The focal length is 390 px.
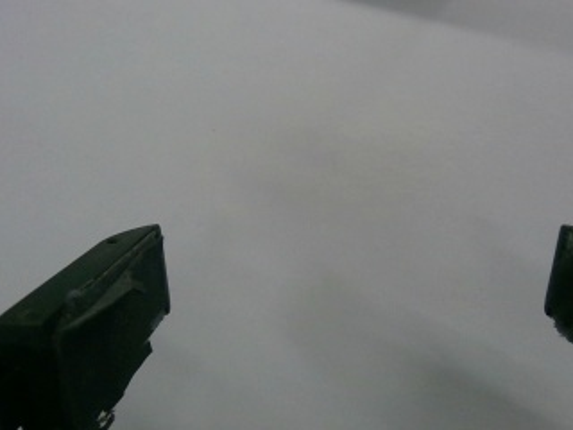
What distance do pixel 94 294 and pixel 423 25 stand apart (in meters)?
0.222

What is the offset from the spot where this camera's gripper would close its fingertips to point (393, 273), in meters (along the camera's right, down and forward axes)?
(0.021, 0.015, 0.032)

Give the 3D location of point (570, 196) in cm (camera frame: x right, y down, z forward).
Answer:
(11.6, -0.8, 14.9)

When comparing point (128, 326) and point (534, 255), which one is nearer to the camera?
point (128, 326)

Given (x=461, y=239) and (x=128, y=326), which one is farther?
(x=461, y=239)

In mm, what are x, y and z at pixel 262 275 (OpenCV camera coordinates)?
(-9, 23, 150)

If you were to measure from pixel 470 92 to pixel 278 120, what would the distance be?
96 mm

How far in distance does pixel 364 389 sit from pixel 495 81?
0.160m

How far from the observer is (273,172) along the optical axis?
0.175 meters

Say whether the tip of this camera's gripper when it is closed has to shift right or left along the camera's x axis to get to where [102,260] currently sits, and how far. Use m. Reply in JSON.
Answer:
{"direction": "left", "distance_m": 0.052}

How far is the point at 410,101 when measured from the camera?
18.7 centimetres

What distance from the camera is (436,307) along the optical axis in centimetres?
13.4

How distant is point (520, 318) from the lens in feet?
0.420

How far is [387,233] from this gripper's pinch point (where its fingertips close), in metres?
0.046

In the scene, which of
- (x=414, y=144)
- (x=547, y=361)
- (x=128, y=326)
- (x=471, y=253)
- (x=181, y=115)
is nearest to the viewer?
(x=128, y=326)

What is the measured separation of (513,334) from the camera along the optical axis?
0.126 m

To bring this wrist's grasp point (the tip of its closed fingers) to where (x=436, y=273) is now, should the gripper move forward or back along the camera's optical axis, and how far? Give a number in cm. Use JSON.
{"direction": "forward", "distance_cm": 3.0}

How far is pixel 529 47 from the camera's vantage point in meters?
0.196

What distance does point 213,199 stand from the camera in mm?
171

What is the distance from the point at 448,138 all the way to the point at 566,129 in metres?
0.054

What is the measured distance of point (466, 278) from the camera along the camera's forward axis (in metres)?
0.138

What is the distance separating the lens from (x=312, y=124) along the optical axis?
187 mm

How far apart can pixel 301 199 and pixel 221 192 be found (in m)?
0.036

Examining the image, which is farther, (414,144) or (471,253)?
(414,144)

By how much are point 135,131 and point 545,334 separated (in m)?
0.197

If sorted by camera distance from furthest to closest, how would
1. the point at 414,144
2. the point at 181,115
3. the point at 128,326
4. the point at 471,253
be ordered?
the point at 181,115 → the point at 414,144 → the point at 471,253 → the point at 128,326

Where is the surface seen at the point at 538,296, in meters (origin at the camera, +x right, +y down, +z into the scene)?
(0.090, 0.029, 0.131)
